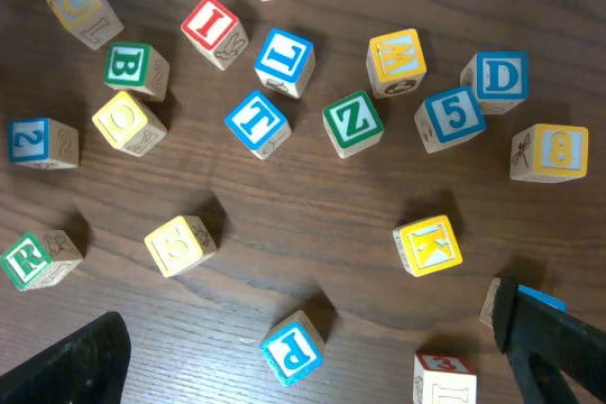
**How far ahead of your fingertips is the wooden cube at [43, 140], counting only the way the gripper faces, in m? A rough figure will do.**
0.17m

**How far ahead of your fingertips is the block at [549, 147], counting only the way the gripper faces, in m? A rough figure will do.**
0.14m

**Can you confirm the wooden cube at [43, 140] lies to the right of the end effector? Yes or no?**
no

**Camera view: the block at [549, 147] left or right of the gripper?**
right

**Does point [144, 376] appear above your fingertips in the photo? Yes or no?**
no

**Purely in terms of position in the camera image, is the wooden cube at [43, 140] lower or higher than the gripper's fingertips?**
higher

